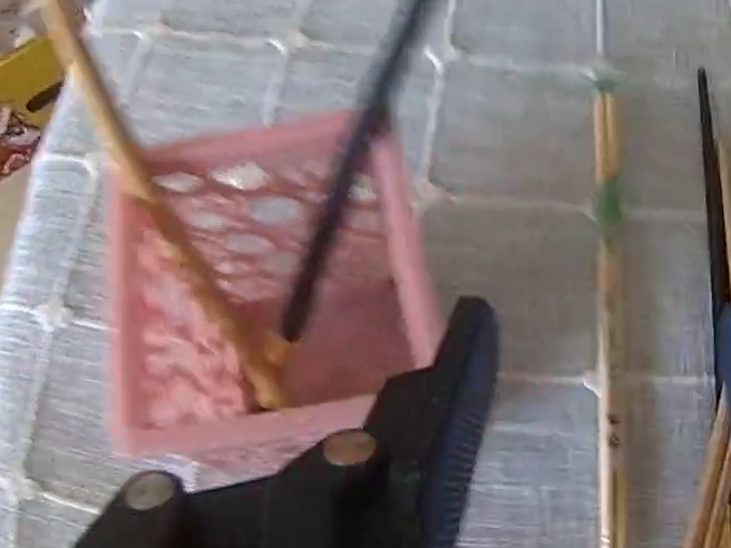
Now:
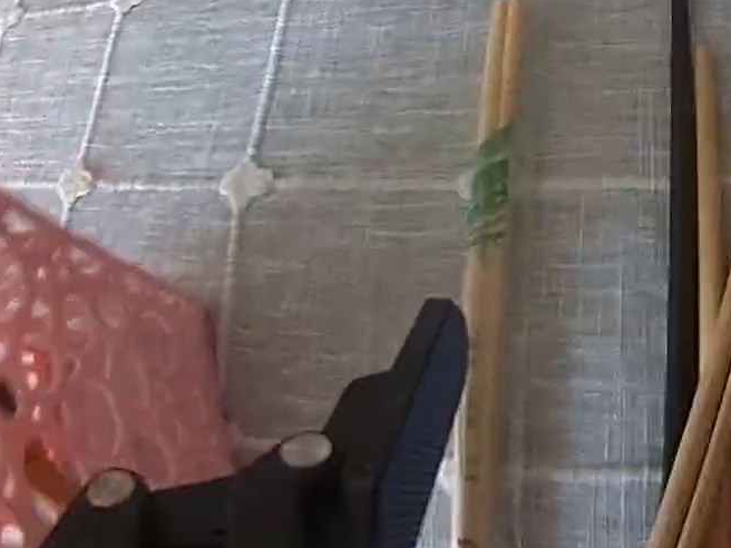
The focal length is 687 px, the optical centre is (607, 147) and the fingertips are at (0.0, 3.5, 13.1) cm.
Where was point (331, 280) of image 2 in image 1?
[497, 261]
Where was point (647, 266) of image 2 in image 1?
[697, 262]
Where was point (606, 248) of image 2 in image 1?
[673, 250]
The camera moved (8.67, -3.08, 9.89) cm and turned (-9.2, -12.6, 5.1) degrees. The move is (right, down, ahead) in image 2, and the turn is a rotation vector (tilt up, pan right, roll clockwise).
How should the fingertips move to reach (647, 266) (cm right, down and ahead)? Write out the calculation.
In image 1: (697, 262)
Lens distortion: small
With the camera's turn undone = (697, 262) rotated by (9.2, 12.6, -5.1) degrees = (861, 138)
Parallax in x = 861 − 647 = 214 px
Pixels from centre = 861 − 607 = 254 px
Depth = (focal length × move right − pixels from centre × move ahead) ÷ parallax = (687 × 8.67 − 254 × 9.89) ÷ 214 = (5956.29 − 2512.06) ÷ 214 = 3444.23 ÷ 214 = 16.1 cm
Right of the camera = (x − centre x) × depth ÷ focal length = (647 − 607) × 16.1 ÷ 687 = 0.9 cm
Down from the camera = (y − centre y) × depth ÷ focal length = (266 − 147) × 16.1 ÷ 687 = 2.8 cm
Offset = (right, down, depth) − fingertips = (0.9, 2.8, 16.1) − (0.0, 3.5, 13.1) = (0.9, -0.7, 3.0) cm
Between the fingers? no
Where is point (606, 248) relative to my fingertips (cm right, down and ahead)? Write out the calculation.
In image 1: (673, 250)
Lens distortion: small
With the camera's turn undone = (673, 250) rotated by (9.2, 12.6, -5.1) degrees = (834, 127)
Parallax in x = 834 − 606 = 228 px
Pixels from centre = 834 − 607 = 227 px
Depth = (focal length × move right − pixels from centre × move ahead) ÷ parallax = (687 × 8.67 − 227 × 9.89) ÷ 228 = (5956.29 − 2245.03) ÷ 228 = 3711.26 ÷ 228 = 16.3 cm
Right of the camera = (x − centre x) × depth ÷ focal length = (606 − 607) × 16.3 ÷ 687 = 0.0 cm
Down from the camera = (y − centre y) × depth ÷ focal length = (248 − 147) × 16.3 ÷ 687 = 2.4 cm
Offset = (right, down, depth) − fingertips = (0.0, 2.4, 16.3) − (0.0, 3.5, 13.1) = (0.0, -1.1, 3.2) cm
Between the fingers? no
